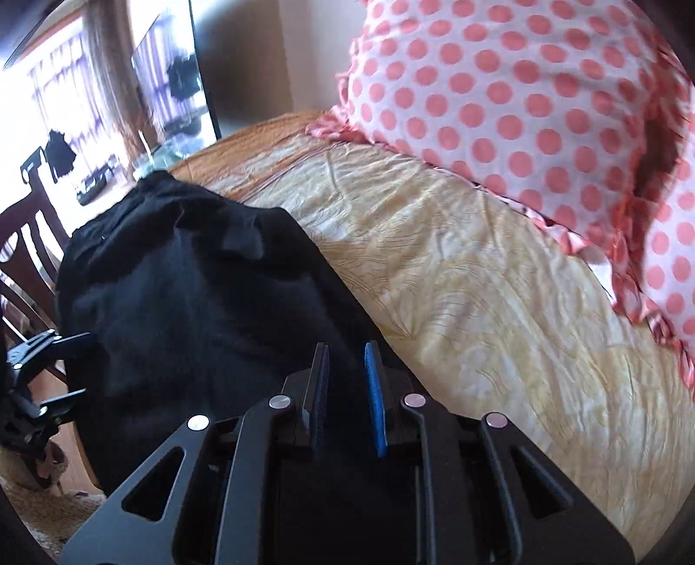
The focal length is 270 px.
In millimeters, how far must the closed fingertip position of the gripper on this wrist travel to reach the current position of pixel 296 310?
41

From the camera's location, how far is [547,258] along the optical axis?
190 millimetres

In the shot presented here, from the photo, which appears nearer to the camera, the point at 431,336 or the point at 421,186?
the point at 431,336

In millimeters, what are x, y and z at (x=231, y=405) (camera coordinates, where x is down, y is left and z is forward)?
(63, 59, 117)

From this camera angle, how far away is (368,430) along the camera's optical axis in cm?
10.5

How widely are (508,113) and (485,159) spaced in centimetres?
6.4

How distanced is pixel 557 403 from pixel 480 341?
2.81 inches

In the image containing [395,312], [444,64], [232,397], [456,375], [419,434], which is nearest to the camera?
[419,434]

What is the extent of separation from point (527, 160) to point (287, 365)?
29.2 centimetres

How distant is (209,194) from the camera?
9.20 inches

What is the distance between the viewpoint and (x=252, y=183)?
29.0 cm

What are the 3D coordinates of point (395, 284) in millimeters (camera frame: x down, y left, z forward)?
(1, -34, 184)

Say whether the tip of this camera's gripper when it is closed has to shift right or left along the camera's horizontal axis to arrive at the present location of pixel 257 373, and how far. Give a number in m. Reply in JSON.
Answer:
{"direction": "left", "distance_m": 0.047}

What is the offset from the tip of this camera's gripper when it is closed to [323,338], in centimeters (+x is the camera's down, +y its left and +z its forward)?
(-0.8, 1.3, 0.9)

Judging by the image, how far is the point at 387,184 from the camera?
10.31 inches

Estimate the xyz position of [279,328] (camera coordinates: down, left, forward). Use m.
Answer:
(0.025, 0.037, 0.141)

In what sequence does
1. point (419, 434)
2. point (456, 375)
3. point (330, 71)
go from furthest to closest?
point (330, 71) > point (456, 375) > point (419, 434)

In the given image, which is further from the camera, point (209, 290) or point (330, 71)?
point (330, 71)

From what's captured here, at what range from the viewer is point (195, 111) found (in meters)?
2.142

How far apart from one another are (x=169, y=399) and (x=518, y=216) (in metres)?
0.327

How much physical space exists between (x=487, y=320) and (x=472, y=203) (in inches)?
5.29

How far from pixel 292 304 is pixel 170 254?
0.438 feet

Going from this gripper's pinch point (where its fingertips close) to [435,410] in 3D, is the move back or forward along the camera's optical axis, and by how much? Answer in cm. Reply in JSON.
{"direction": "back", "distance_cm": 6.0}

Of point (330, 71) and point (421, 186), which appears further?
point (330, 71)

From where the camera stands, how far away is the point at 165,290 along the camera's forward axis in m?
0.169

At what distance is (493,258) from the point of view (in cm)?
19.4

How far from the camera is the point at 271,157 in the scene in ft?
1.085
